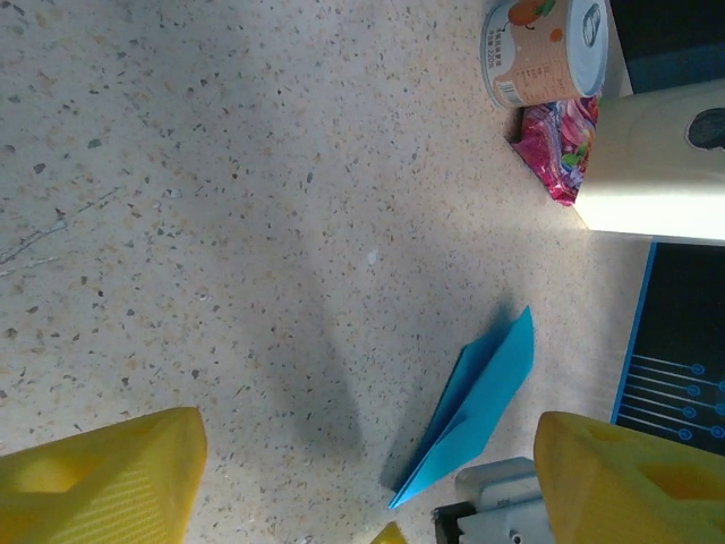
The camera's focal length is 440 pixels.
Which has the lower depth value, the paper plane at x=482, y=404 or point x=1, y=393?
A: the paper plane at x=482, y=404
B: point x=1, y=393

B: point x=1, y=393

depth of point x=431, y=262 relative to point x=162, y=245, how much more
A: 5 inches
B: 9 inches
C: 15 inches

A: 5 inches

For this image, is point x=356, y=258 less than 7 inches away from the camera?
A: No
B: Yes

A: No

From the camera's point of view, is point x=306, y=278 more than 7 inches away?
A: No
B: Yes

B: Yes

